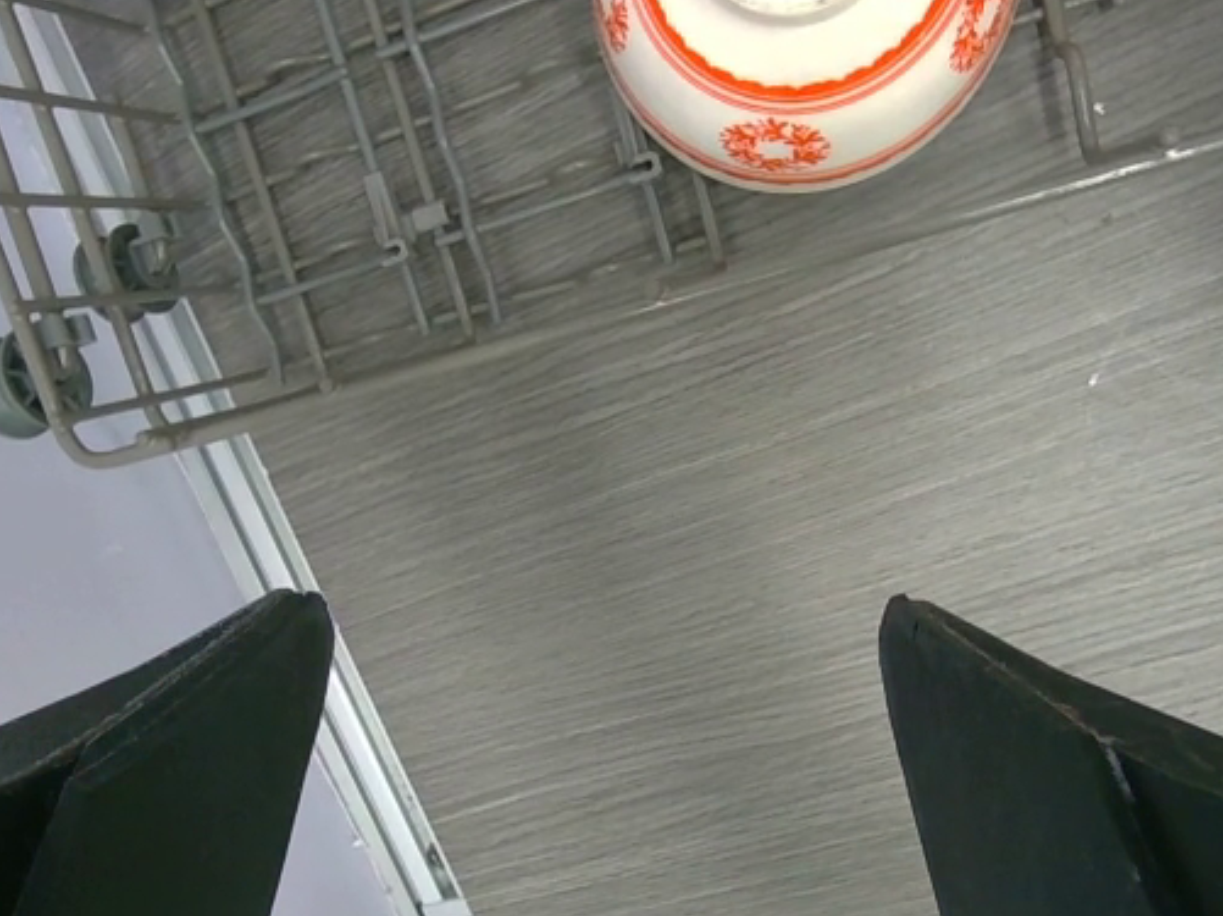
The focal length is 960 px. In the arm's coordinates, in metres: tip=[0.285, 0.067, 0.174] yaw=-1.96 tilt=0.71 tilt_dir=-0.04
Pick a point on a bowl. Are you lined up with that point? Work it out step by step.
Bowl: pixel (794, 47)
Spot straight below the gripper: (752, 446)
Offset right in the image ≈ 0.015 m
Offset up in the image ≈ 0.102 m
Image right, in the arm's axes = (cos(yaw), sin(yaw)) = (cos(-1.96), sin(-1.96)) = (-0.379, -0.925)
Image up, in the arm's axes = (-sin(yaw), cos(yaw)) = (0.925, -0.379)
Move = offset right × image right + offset up × image up = 0.015 × (-0.379, -0.925) + 0.102 × (0.925, -0.379) = (0.089, -0.053) m
Target = tip + move = (0.285, 0.067) + (0.089, -0.053) = (0.374, 0.014) m
Distance to move = √(0.089² + (-0.053)²) = 0.104 m
Lined up (within 0.02 m)? 0.104 ≥ 0.02, so no
